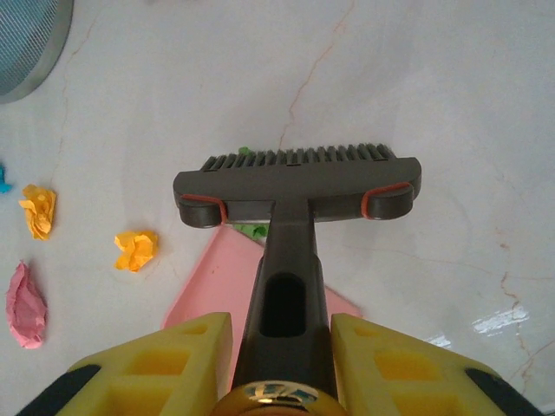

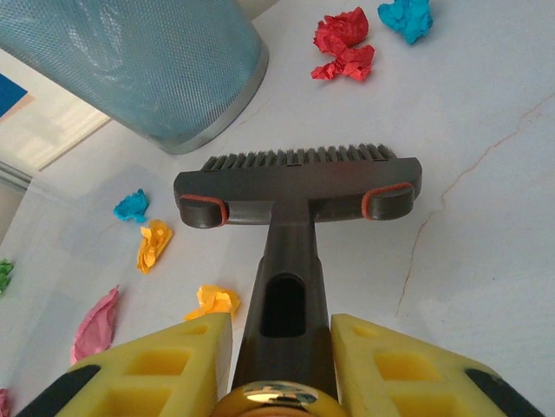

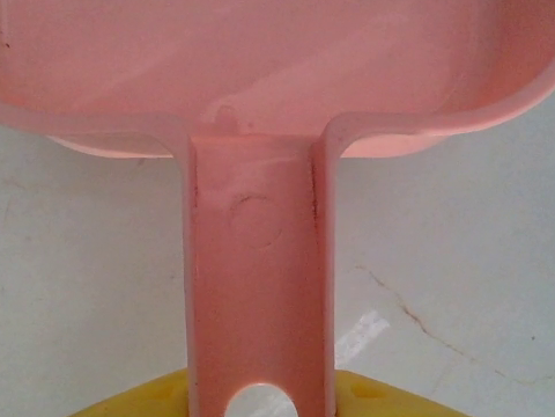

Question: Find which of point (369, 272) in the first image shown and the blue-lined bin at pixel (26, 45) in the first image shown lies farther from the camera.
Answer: the blue-lined bin at pixel (26, 45) in the first image shown

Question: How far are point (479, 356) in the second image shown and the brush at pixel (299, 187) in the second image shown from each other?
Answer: ~131 mm

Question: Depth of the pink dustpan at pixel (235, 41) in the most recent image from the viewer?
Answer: ~115 mm

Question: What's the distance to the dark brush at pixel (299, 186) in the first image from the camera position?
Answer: ~175 mm

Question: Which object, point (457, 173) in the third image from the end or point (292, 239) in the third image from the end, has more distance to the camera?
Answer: point (457, 173) in the third image from the end

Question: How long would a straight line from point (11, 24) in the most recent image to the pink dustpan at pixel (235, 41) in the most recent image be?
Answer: ~53 mm

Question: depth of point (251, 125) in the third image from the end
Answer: ~304 mm

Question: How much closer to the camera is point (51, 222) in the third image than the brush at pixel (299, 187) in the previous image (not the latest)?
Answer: 42 mm

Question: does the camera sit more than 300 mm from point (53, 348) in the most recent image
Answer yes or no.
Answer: no

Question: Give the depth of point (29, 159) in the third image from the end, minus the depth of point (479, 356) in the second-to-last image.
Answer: 209 mm

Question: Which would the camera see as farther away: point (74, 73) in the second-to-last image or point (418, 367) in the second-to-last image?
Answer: point (74, 73) in the second-to-last image

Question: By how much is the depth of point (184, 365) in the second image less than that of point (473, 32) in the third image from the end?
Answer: 180 mm

